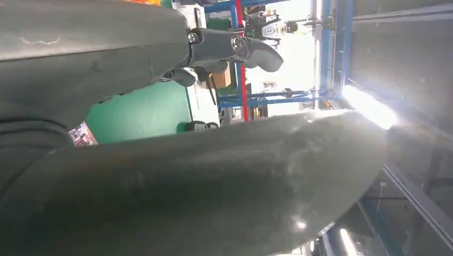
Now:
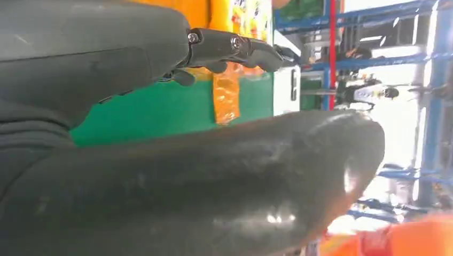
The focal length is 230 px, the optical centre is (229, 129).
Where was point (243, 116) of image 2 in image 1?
hidden
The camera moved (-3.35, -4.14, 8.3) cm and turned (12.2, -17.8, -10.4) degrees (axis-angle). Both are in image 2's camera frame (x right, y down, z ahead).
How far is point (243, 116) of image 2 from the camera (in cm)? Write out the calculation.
In image 1: hidden, so can't triangulate
Depth by eye ≈ 67.6 cm
